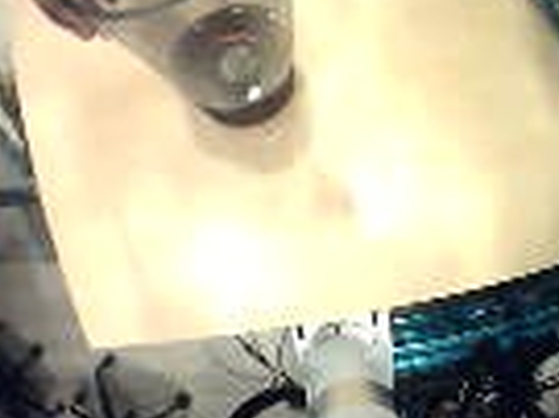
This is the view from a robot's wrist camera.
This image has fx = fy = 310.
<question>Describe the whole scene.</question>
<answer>A pale, cream-coloured surface fills most of the view, with bright glare on it. A clear, rounded object with a dark base rests near the top. Beyond the surface's lower edge are dark cable-like shapes, a whitish cylindrical part and a shiny teal area.</answer>
<question>If I'm looking through this camera, how far away is the point at [291, 184]? (Unit: centimetres) Roughly is fine.</question>
<answer>About 37 cm.</answer>
<question>Depth estimate for the point at [204, 2], please. (Unit: centimetres) Roughly is fine.</question>
<answer>About 12 cm.</answer>
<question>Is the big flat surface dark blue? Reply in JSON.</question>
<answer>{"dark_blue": false, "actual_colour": "pale cream"}</answer>
<question>dist the point at [258, 357] to the point at [35, 349]? (Unit: centimetres) Roughly is fine.</question>
<answer>About 134 cm.</answer>
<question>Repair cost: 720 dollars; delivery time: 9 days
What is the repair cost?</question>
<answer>The repair cost is 720 dollars.</answer>
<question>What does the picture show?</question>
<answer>It shows a blurry view of a pale tabletop with a clear, glass-like object on it and clutter below its edge.</answer>
<question>How far is it from the table at [370, 188] over to the point at [250, 6]? (Unit: centimetres) Roughly is fine.</question>
<answer>About 26 cm.</answer>
